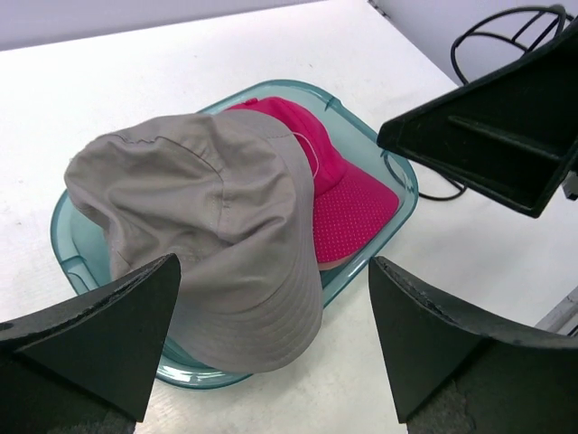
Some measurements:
Once the image is turned upside down by a half-turn rotation, is the grey hat on the left or right of the magenta brim?
Options: right | left
Answer: right
If this photo were rotated a full 360 degrees, would the magenta brim end up to the left or right of the grey hat?
Options: right | left
Answer: right
If they were exactly equal in size, which would fill less of the frame: the grey hat or the magenta brim?
Options: the magenta brim | the grey hat
Answer: the magenta brim
To stretch a string straight from the camera to one object, which needs the shorter string, the magenta brim or the grey hat?
Options: the grey hat | the magenta brim
Answer: the grey hat
